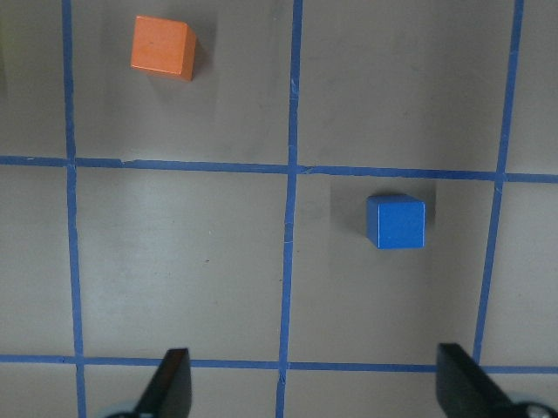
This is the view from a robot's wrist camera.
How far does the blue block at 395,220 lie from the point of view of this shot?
Its depth is about 41.3 centimetres.
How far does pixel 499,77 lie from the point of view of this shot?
Its depth is about 44.0 centimetres.
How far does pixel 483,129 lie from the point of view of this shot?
Its depth is about 44.9 centimetres.
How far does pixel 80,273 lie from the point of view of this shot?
Its depth is about 46.6 centimetres.
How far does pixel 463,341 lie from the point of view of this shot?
Its depth is about 48.9 centimetres.
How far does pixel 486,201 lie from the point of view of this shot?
Its depth is about 46.2 centimetres.
